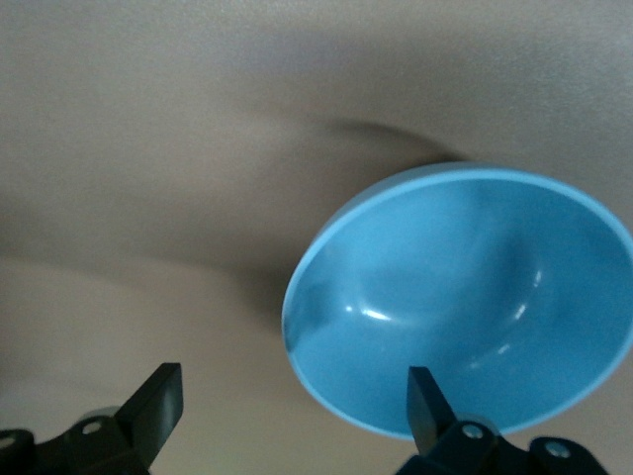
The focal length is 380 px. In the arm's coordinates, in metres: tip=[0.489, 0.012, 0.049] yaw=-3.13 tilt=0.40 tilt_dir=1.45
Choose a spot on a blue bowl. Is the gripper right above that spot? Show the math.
Blue bowl: pixel (487, 276)
Where the gripper would land: (296, 381)
Error right in the picture ≈ 0.091 m
Error up in the picture ≈ 0.027 m
Picture right, in the arm's axes = (cos(yaw), sin(yaw)) = (cos(-3.13), sin(-3.13)) = (-1.000, -0.012)
Picture up, in the arm's axes = (-sin(yaw), cos(yaw)) = (0.012, -1.000)
Move = error right × picture right + error up × picture up = 0.091 × (-1.000, -0.012) + 0.027 × (0.012, -1.000) = (-0.091, -0.028) m
New position = tip + move = (0.489, 0.012) + (-0.091, -0.028) = (0.398, -0.016) m
Distance to move = √((-0.091)² + (-0.028)²) = 0.095 m
Lined up (within 0.02 m)? 0.095 ≥ 0.02, so no
